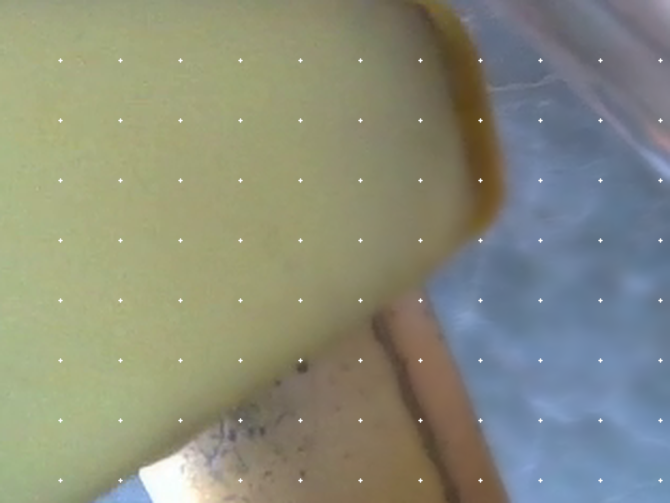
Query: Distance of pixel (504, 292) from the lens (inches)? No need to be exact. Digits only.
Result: 7
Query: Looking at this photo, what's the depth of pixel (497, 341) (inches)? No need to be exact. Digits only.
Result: 7
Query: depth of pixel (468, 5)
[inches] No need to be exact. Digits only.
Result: 7
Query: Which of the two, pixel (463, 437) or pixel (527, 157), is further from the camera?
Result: pixel (527, 157)
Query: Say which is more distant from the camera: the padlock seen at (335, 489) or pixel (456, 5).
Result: pixel (456, 5)
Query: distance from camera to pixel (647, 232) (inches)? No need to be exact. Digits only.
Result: 6
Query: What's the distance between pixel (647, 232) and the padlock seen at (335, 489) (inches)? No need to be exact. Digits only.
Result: 4
